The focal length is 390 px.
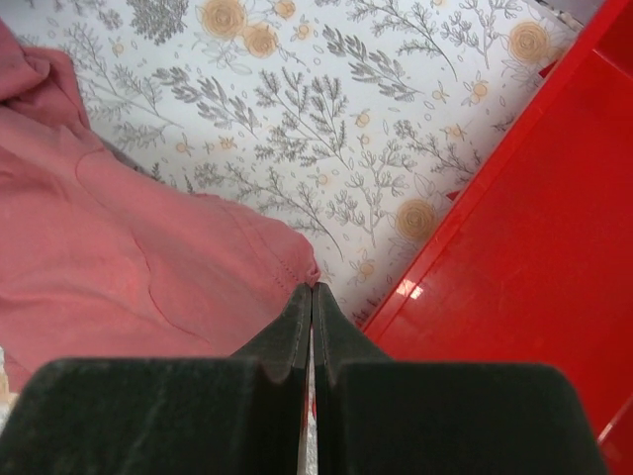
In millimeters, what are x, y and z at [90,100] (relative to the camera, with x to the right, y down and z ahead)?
(-210, -131, 356)

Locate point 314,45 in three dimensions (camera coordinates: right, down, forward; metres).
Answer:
(-0.003, -0.184, 0.362)

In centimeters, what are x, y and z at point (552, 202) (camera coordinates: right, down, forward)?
(22.7, -3.8, 37.1)

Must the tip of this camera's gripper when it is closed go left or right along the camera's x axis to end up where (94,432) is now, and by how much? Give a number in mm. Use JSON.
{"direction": "left", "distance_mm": 16}

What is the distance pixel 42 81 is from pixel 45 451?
0.408 m

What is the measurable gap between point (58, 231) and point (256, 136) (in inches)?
7.31

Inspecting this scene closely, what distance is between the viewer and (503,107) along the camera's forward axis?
37.0cm

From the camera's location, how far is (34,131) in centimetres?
29.0

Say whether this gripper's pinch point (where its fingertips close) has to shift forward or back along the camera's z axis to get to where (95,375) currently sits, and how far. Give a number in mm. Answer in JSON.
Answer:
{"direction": "back", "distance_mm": 116}

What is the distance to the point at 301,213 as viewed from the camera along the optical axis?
367mm

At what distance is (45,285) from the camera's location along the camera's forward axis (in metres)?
0.320

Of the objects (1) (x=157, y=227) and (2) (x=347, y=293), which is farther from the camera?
(2) (x=347, y=293)

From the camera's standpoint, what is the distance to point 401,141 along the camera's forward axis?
14.47 inches

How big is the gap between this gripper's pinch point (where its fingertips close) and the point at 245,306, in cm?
17.7

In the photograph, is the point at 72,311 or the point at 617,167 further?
the point at 617,167

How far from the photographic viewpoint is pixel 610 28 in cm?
34.0

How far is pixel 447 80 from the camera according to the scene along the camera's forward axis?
36.8 centimetres

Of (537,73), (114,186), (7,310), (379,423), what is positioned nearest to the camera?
(379,423)

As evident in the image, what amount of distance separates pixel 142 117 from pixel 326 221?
7.73 inches

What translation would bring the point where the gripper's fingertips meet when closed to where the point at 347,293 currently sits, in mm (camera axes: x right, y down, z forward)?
(31, 30, 221)

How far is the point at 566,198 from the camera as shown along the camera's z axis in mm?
371

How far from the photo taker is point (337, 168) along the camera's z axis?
366 millimetres

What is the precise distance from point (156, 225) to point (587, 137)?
1.312 feet

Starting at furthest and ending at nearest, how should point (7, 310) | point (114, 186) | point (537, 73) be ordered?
point (537, 73) → point (7, 310) → point (114, 186)

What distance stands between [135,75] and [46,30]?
0.089 metres

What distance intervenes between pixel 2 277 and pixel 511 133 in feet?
1.390

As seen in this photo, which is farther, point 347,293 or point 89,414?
point 347,293
